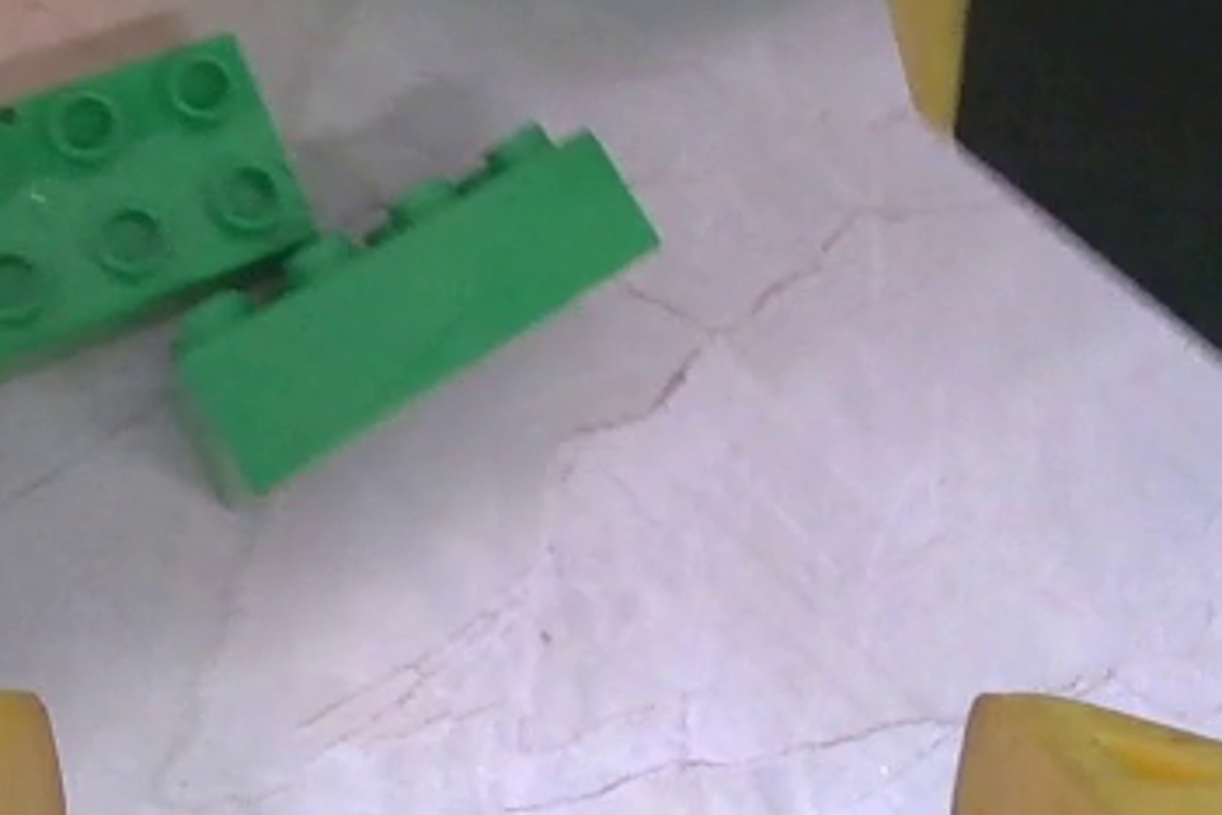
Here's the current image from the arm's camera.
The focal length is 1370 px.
(1) To move the view from the flat green brick at <33, 269> over to the tipped green brick at <416, 304>, should the camera pan left or right?
A. left
B. right
Solution: B.
(2) If I'm facing the camera, should I look to my right or left of the tipped green brick at <416, 304> to find the flat green brick at <33, 269>?
A. right
B. left
Solution: A.
